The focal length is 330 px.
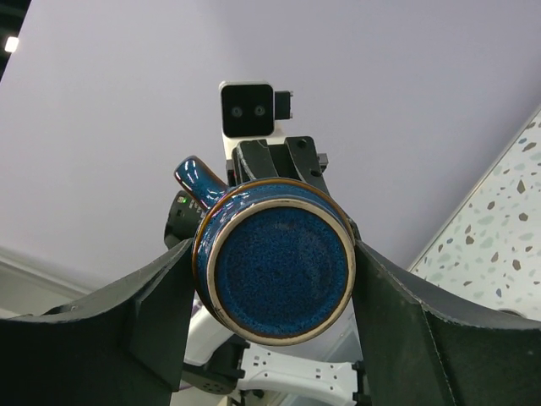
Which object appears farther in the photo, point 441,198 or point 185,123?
point 441,198

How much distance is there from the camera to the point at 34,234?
2.312 feet

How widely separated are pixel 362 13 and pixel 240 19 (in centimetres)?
22.8

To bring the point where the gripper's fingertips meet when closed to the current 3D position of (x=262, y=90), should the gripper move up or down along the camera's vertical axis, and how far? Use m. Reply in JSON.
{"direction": "up", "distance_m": 0.108}

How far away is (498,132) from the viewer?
0.730 meters

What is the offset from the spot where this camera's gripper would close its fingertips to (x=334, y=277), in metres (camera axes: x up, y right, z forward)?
(-0.007, 0.022, -0.030)

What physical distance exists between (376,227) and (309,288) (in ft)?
2.295

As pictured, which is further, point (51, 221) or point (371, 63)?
point (51, 221)

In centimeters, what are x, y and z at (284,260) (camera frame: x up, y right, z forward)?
(-1.9, 0.3, 11.7)

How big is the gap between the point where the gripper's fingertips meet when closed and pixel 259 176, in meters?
0.075

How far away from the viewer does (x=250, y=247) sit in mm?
116

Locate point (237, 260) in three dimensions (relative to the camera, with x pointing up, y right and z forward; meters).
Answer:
(-0.018, -0.014, 0.116)

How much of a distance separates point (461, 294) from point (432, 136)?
333 millimetres

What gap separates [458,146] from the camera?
0.733 m

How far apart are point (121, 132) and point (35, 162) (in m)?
0.183

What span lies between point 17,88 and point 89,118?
0.129 metres

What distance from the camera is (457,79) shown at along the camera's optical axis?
2.228ft

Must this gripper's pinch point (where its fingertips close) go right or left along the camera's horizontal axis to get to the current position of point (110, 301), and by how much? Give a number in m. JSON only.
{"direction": "left", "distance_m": 0.040}

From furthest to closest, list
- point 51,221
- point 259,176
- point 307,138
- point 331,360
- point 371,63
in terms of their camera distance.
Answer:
point 331,360 > point 51,221 > point 371,63 > point 307,138 > point 259,176

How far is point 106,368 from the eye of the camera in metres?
0.069

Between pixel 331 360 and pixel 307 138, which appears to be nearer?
pixel 307 138

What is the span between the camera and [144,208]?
710mm

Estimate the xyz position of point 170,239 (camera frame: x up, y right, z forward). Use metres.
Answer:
(-0.029, -0.099, 0.306)

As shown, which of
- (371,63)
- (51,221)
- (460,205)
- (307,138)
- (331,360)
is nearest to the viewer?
(307,138)

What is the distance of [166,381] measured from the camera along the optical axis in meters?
0.102

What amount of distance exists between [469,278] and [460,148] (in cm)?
28.9

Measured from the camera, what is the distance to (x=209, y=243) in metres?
0.118
